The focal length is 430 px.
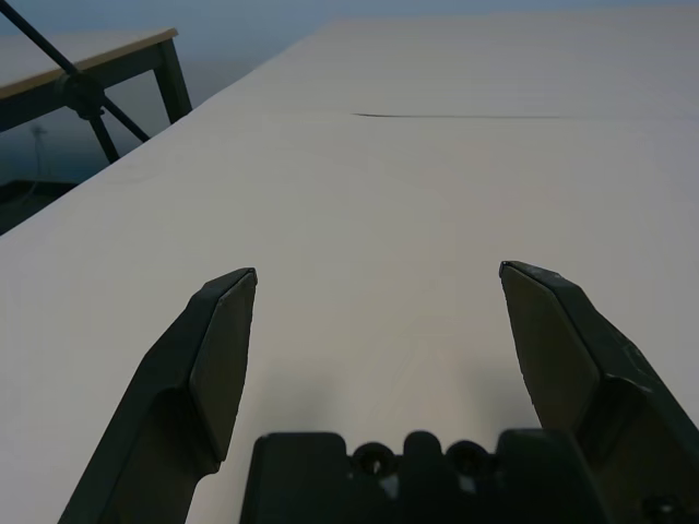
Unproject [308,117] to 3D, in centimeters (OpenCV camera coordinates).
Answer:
(-4.0, -14.4, 42.6)

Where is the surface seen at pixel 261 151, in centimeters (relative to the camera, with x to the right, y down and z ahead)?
(-7.4, -9.5, 36.4)

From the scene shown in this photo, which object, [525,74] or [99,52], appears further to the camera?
[99,52]

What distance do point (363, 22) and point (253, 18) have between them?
382mm

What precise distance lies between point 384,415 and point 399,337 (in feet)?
0.13

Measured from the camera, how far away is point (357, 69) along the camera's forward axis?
1.839 ft

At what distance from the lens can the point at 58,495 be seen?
0.14 meters

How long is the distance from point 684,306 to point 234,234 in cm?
22.9

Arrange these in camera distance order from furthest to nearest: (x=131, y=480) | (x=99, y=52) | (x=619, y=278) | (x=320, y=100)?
(x=99, y=52) → (x=320, y=100) → (x=619, y=278) → (x=131, y=480)

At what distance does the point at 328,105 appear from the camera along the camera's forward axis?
0.45 meters

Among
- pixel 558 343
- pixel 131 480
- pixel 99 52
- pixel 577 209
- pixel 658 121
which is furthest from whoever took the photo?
pixel 99 52

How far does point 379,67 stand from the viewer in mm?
561

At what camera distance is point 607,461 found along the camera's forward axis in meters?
0.08

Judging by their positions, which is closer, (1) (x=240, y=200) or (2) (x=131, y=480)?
(2) (x=131, y=480)

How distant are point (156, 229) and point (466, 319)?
196 millimetres

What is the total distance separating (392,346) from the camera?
178 millimetres

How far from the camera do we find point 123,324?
200 millimetres

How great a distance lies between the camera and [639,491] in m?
0.07

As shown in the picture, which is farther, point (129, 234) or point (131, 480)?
point (129, 234)

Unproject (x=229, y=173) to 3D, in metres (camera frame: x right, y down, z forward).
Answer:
(-0.091, -0.070, 0.332)

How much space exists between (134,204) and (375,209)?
0.554 ft

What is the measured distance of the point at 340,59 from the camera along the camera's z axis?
24.21 inches

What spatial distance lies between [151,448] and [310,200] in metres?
0.23
